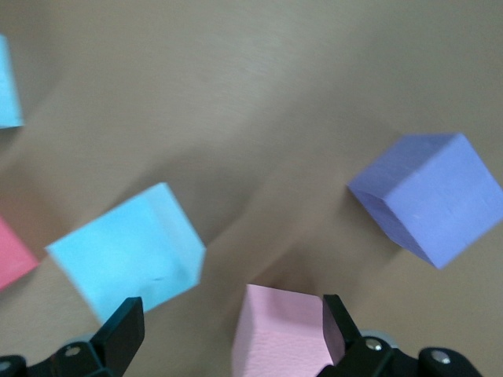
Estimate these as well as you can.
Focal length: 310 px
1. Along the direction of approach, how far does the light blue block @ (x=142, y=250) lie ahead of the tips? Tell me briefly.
Around 1 centimetre to go.
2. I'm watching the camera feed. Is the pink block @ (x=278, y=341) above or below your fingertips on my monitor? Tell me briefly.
The pink block @ (x=278, y=341) appears below the fingertips in the image.
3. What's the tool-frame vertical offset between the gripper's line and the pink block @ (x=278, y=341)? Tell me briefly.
3 centimetres down in the tool frame.
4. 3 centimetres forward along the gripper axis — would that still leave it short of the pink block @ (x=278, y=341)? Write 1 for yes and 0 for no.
0
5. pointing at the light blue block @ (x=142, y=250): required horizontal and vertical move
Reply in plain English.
5 centimetres to the left and 2 centimetres up, then it's aligned.
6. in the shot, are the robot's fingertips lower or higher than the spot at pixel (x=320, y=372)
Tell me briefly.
In the shot, the robot's fingertips appear higher than the spot at pixel (x=320, y=372).
